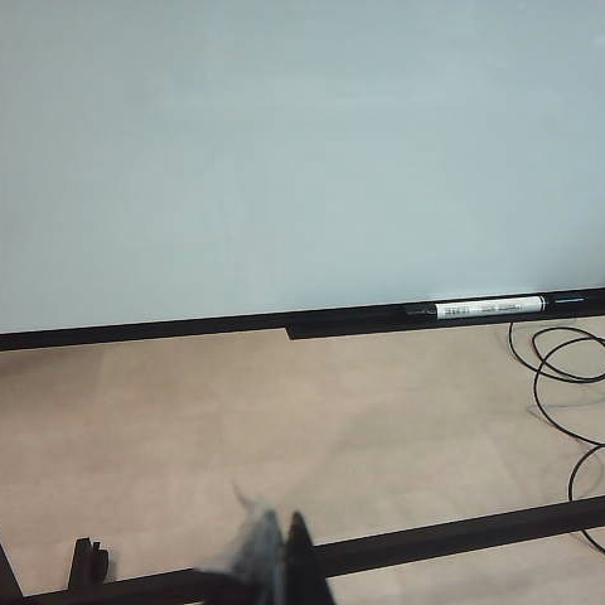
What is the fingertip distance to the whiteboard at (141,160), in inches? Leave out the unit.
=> 14.8
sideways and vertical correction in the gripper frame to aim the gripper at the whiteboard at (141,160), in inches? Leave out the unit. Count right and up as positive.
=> (-5.3, -1.3)
